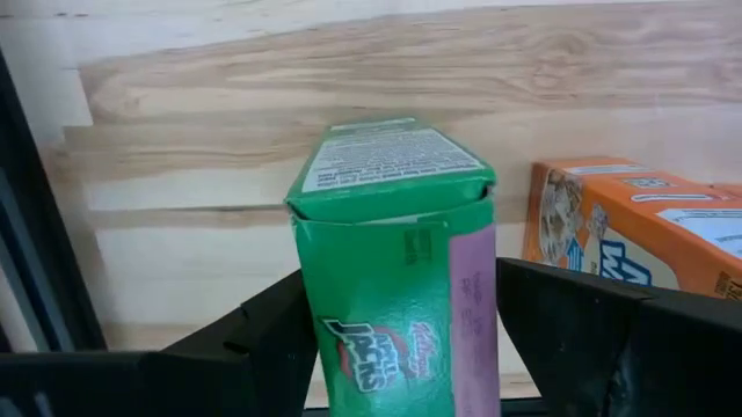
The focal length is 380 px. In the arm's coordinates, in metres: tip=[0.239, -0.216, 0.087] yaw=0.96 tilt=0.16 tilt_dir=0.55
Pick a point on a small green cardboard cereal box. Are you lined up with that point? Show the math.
Small green cardboard cereal box: at (394, 266)
Going straight down, the gripper lands at: (409, 277)
Gap right in the image ≈ -0.010 m
Gap up in the image ≈ 0.023 m
Image right, in the arm's axes = (cos(yaw), sin(yaw)) = (cos(0.96), sin(0.96)) = (0.574, 0.819)
Image up, in the arm's axes = (-sin(yaw), cos(yaw)) = (-0.819, 0.574)
Move = gap right * image right + gap up * image up = -0.010 * (0.574, 0.819) + 0.023 * (-0.819, 0.574) = (-0.025, 0.005) m
Goal = tip + move = (0.239, -0.216) + (-0.025, 0.005) = (0.214, -0.211) m
Distance to move = sqrt((-0.025)^2 + 0.005^2) = 0.025 m
Lined up (within 0.02 m)? 0.025 >= 0.02, so no
